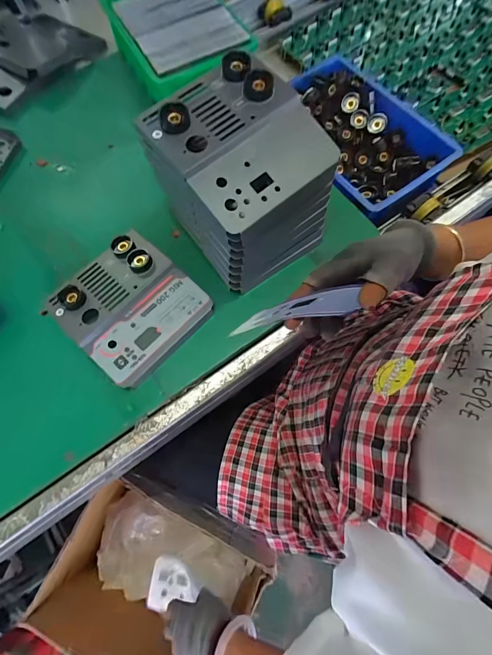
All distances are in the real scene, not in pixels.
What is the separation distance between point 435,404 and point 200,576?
80.9 cm

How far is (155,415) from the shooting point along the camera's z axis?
0.391 meters

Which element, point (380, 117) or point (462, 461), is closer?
point (462, 461)

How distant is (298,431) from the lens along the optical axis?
0.425 meters

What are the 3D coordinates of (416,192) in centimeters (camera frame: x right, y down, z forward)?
(26.7, -21.2, 51.0)

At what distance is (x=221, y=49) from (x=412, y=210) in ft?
1.280

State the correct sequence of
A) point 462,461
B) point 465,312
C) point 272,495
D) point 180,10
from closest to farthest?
point 462,461
point 465,312
point 272,495
point 180,10

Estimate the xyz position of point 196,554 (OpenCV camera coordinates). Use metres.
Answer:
(-0.123, 0.566, 0.808)

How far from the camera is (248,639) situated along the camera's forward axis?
367mm

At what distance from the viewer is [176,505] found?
619 mm

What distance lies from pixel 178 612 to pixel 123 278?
467mm

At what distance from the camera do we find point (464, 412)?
0.705ft

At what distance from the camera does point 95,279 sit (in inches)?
16.78

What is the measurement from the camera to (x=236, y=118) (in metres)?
0.338

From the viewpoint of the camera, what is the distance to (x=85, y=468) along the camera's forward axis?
1.218 ft

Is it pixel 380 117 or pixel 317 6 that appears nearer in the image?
pixel 380 117

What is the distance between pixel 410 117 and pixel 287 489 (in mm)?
654

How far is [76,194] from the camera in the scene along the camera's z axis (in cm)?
52.2

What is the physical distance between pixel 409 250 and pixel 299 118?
188 millimetres

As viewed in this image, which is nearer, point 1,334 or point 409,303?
point 409,303

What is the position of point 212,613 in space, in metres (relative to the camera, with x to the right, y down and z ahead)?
(-0.044, 0.376, 0.427)

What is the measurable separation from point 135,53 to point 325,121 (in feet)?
1.038

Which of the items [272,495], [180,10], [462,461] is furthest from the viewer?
[180,10]
